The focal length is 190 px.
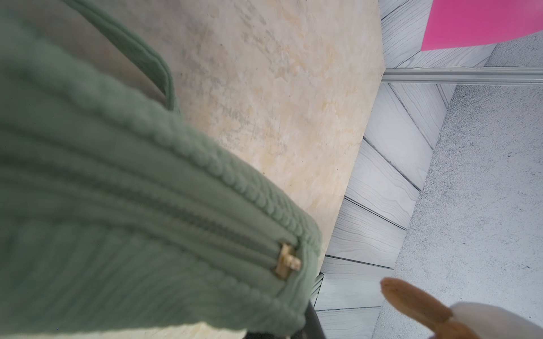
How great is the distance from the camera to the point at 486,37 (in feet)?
0.457

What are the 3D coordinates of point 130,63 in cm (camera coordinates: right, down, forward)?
(-9.3, -6.8, 12.0)

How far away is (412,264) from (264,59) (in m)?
0.673

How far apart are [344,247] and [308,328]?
64.5cm

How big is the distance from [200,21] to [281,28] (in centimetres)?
10.9

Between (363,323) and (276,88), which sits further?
(363,323)

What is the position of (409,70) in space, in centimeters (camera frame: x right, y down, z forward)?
(40.3, -30.6, 57.8)

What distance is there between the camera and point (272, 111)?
24.7 centimetres

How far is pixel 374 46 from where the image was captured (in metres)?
0.478

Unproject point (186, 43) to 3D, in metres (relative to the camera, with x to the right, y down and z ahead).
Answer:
(-0.068, -0.095, 0.144)

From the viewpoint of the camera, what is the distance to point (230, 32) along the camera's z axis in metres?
0.171

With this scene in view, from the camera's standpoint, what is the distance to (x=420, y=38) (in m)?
0.485

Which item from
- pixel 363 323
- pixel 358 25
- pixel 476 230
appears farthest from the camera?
pixel 363 323

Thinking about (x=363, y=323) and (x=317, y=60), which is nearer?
(x=317, y=60)

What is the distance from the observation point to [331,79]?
35.2 centimetres

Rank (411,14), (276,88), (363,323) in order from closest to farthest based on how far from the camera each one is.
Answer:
(276,88), (411,14), (363,323)

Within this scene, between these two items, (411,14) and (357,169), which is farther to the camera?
(357,169)

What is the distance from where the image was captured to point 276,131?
26.5 cm

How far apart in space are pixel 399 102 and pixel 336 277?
0.577m

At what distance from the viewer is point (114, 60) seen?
4.49 inches

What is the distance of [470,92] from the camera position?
1.791 feet

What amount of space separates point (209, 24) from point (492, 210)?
745 millimetres

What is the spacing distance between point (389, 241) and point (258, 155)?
55.7 centimetres
